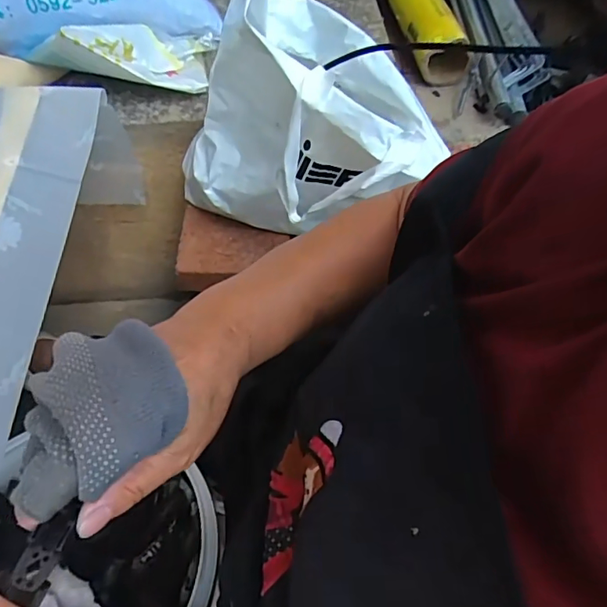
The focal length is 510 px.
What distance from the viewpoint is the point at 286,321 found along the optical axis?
0.31 metres

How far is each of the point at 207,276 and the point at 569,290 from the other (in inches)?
19.87

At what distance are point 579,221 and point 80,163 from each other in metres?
0.50

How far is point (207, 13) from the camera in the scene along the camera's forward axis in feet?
2.64

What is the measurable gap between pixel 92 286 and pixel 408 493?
35.81 inches

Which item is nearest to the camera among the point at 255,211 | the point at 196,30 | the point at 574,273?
the point at 574,273

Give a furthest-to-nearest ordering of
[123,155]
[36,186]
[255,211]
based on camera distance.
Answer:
1. [123,155]
2. [255,211]
3. [36,186]

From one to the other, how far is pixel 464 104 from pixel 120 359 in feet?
2.38

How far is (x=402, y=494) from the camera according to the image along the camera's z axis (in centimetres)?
21.5

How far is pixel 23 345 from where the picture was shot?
0.45m

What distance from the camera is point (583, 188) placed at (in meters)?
0.20

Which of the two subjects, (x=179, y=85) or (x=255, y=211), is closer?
(x=255, y=211)

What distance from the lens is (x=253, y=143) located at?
0.56m

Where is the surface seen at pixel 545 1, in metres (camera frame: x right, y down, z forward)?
(0.490, -0.613, 1.006)

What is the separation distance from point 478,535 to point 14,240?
1.540 feet

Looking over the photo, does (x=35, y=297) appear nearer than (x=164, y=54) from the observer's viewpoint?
Yes

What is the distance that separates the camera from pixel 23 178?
51.8cm

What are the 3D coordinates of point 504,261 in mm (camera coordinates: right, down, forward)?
(87, -18, 218)

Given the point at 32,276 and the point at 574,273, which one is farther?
the point at 32,276

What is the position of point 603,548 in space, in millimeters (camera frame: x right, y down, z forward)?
(93, 76, 159)

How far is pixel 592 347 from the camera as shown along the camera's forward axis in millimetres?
186

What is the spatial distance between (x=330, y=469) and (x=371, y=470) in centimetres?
2.3

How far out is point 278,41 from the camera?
0.58 metres
